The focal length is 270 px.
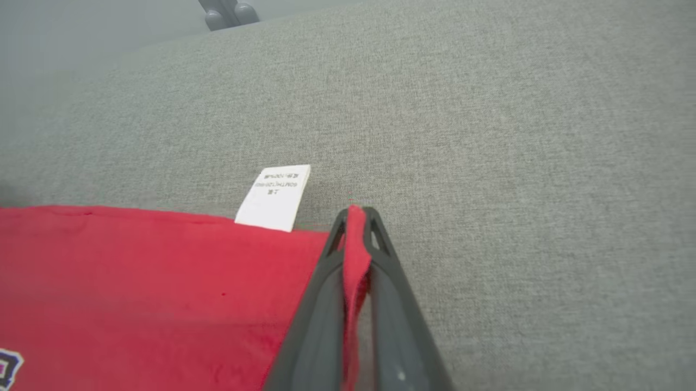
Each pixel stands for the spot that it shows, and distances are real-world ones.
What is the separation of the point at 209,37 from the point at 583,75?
0.310 meters

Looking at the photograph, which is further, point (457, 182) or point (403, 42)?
point (403, 42)

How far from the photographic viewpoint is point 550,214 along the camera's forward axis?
13.1 cm

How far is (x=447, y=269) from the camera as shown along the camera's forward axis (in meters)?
0.128

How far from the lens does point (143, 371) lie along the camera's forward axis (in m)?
0.126

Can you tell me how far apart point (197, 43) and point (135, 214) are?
18.4 cm

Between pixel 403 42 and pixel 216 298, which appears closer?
pixel 216 298

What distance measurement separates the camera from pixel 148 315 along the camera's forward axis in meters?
0.137

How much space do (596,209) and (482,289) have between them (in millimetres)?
72

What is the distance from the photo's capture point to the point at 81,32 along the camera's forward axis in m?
0.554

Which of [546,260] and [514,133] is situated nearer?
[546,260]

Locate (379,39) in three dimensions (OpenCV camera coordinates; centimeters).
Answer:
(2.5, -12.1, 20.9)

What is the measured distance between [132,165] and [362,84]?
0.570 feet

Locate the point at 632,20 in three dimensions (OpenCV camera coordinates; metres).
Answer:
(0.211, -0.129, 0.184)

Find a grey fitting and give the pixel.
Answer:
(225,13)

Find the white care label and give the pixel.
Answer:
(274,197)

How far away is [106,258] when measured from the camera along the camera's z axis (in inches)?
6.03

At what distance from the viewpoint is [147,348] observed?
0.131 meters

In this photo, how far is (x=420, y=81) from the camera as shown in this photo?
18.1 cm
